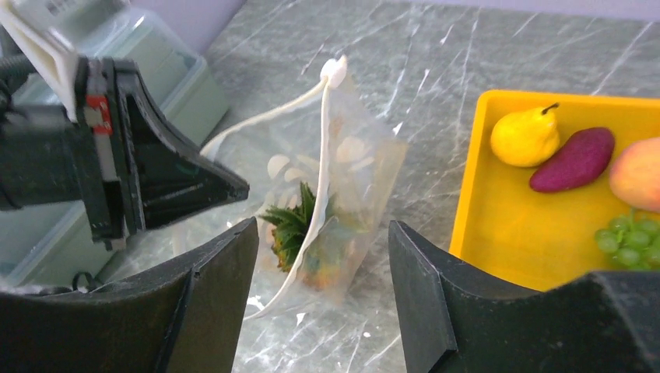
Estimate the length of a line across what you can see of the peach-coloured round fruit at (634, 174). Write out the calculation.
Physical size ≈ 6.8 cm
Edge pixels: (634, 143), (634, 207)
Size in pixels = 207 - 143 = 64 px
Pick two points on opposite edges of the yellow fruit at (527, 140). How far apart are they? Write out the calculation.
Physical size ≈ 6.7 cm
Edge pixels: (521, 111), (533, 165)
Size in pixels = √((533 - 521)² + (165 - 111)²) = 55 px
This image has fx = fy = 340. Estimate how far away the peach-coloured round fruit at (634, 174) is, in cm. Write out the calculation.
Depth = focal length · physical size / size in pixels = 340 · 6.8 / 64 = 36.1 cm
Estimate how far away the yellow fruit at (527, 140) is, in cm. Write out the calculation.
Depth = focal length · physical size / size in pixels = 340 · 6.7 / 55 = 41.4 cm
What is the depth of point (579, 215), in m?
0.392
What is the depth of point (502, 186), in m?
0.432
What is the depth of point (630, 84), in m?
0.451
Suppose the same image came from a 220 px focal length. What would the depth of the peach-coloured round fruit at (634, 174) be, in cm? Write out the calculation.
Depth = focal length · physical size / size in pixels = 220 · 6.8 / 64 = 23.4 cm
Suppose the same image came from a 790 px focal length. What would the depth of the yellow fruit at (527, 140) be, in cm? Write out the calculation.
Depth = focal length · physical size / size in pixels = 790 · 6.7 / 55 = 96.2 cm
